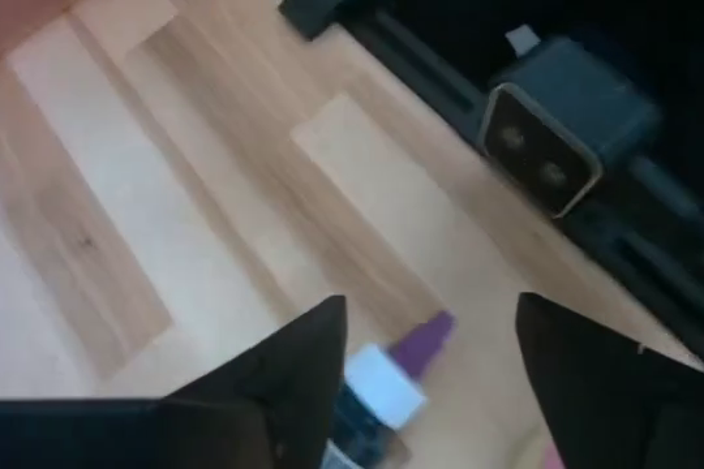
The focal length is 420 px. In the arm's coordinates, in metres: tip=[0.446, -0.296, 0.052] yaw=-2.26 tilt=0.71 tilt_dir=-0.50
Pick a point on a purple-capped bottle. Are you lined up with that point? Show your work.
Purple-capped bottle: at (386, 382)
Spot straight below the gripper: (449, 337)
Gap right in the picture ≈ -0.018 m
Gap up in the picture ≈ -0.016 m
Picture right, in the arm's axes = (cos(yaw), sin(yaw)) = (cos(-2.26), sin(-2.26)) = (-0.636, -0.772)
Picture up, in the arm's axes = (-sin(yaw), cos(yaw)) = (0.772, -0.636)
Move = gap right × picture right + gap up × picture up = -0.018 × (-0.636, -0.772) + (-0.016) × (0.772, -0.636) = (-0.001, 0.024) m
Target = tip + move = (0.446, -0.296) + (-0.001, 0.024) = (0.445, -0.272) m
Length of the move = √((-0.001)² + 0.024²) = 0.024 m
Lined up (within 0.02 m)? 0.024 ≥ 0.02, so no
